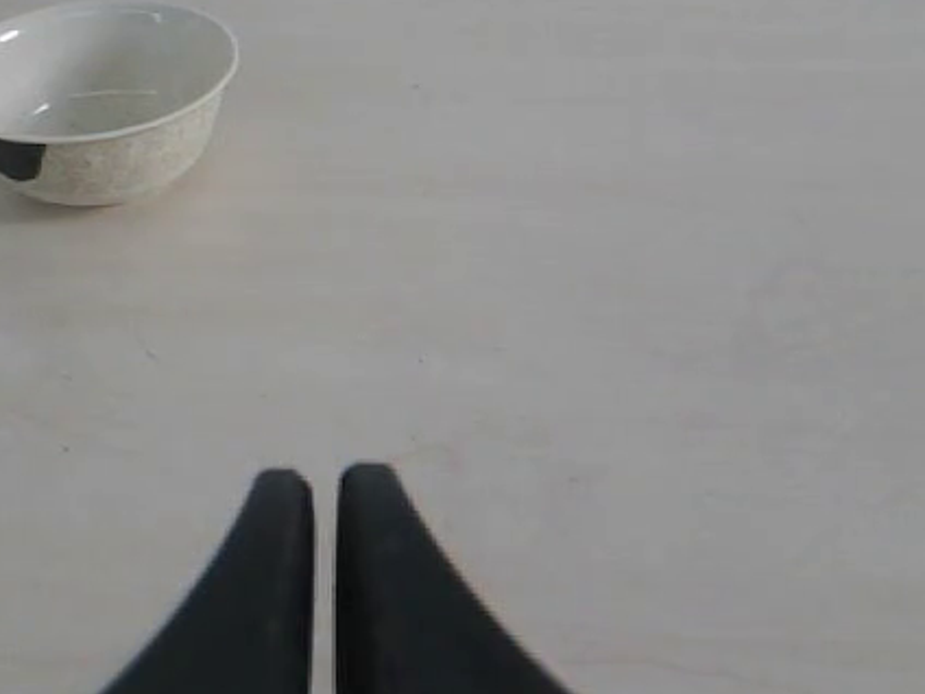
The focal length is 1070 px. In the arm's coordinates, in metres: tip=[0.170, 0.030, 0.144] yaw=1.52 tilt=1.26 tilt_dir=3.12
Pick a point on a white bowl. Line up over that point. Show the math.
White bowl: pixel (86, 103)
Where the gripper would land: below the image
Offset right in the image ~ -0.120 m
Offset up in the image ~ 0.364 m
Image right, in the arm's axes = (cos(yaw), sin(yaw)) = (cos(1.52), sin(1.52)) = (0.051, 0.999)
Image up, in the arm's axes = (-sin(yaw), cos(yaw)) = (-0.999, 0.051)
Move = offset right * image right + offset up * image up = -0.120 * (0.051, 0.999) + 0.364 * (-0.999, 0.051) = (-0.370, -0.101) m
New position = tip + move = (0.170, 0.030) + (-0.370, -0.101) = (-0.200, -0.071) m
Distance to move = sqrt((-0.370)**2 + (-0.101)**2) = 0.384 m
Lined up before moving (within 0.02 m)? 0.384 >= 0.02, so no
